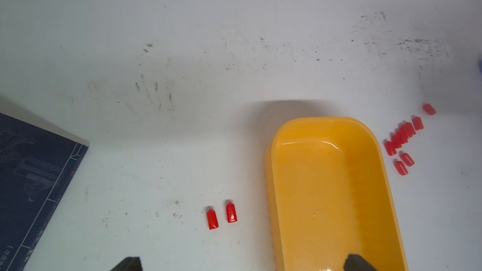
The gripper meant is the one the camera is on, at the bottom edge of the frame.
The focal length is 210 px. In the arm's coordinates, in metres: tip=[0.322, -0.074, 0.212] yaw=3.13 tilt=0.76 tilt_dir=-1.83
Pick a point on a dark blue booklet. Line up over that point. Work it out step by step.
Dark blue booklet: pixel (10, 165)
Where the gripper would land: (210, 226)
Offset right in the image ≈ -0.228 m
Offset up in the image ≈ 0.066 m
Image right, in the arm's axes = (cos(yaw), sin(yaw)) = (cos(3.13), sin(3.13)) = (-1.000, 0.012)
Image up, in the arm's axes = (-sin(yaw), cos(yaw)) = (-0.012, -1.000)
Move = offset right · image right + offset up · image up = -0.228 · (-1.000, 0.012) + 0.066 · (-0.012, -1.000) = (0.227, -0.069) m
Target = tip + move = (0.322, -0.074) + (0.227, -0.069) = (0.549, -0.143) m
Length of the move = √(0.227² + (-0.069)²) = 0.237 m
Lined up to begin with (within 0.02 m)? 0.237 ≥ 0.02, so no
